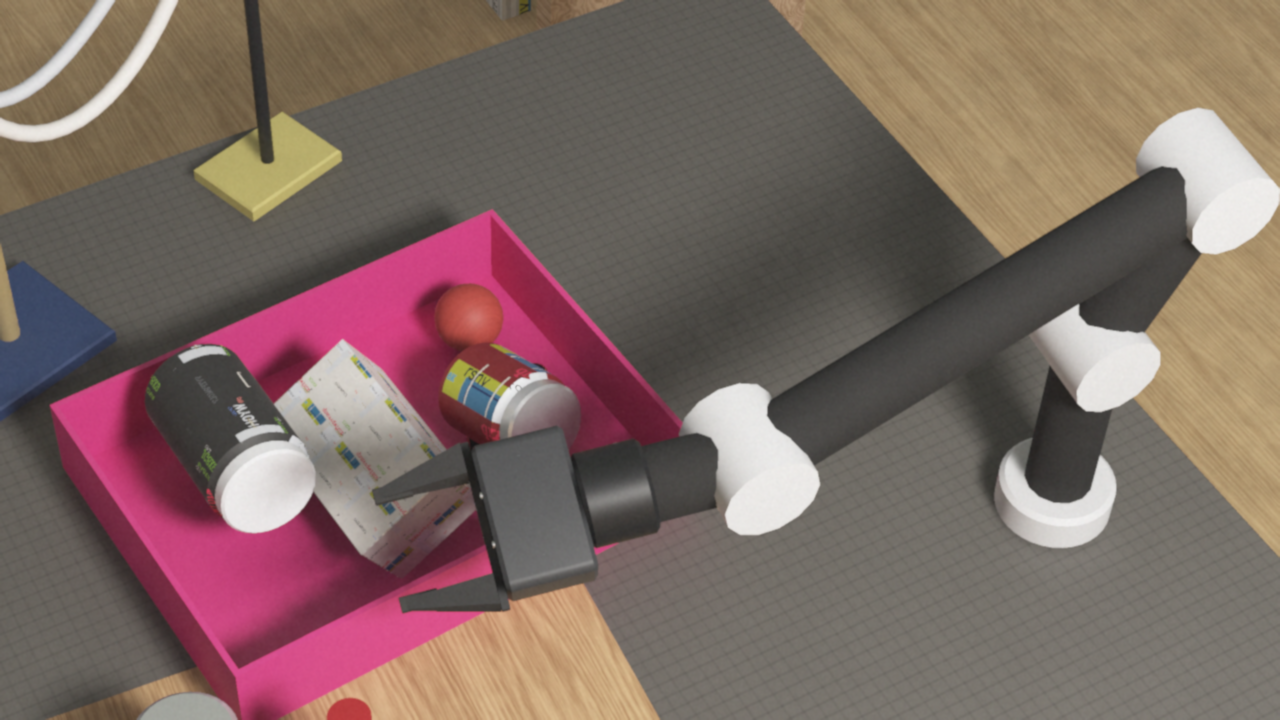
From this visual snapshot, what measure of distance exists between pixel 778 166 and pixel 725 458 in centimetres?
62.2

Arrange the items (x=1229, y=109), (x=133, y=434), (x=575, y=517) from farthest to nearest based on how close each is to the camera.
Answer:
(x=1229, y=109), (x=133, y=434), (x=575, y=517)

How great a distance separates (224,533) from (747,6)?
776mm

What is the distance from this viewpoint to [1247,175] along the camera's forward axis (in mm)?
1707

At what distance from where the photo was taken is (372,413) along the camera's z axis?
1896 mm

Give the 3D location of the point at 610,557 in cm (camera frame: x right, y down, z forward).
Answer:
(-2.3, 15.3, 193.0)

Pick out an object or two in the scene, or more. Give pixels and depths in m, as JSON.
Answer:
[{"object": "jar", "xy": [504, 396], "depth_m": 1.901}]

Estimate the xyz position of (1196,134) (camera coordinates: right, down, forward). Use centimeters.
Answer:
(38.7, -15.7, 173.3)

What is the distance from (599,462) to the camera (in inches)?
65.31

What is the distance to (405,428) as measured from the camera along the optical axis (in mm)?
1878

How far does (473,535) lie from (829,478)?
11.37 inches

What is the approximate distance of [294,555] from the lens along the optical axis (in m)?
1.917

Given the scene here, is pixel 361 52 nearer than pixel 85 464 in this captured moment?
No

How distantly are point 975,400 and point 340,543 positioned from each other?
534mm

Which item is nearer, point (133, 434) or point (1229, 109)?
point (133, 434)

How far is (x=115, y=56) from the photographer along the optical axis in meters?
3.602

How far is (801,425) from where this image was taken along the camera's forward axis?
1671 mm

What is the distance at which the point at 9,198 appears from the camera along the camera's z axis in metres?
3.401
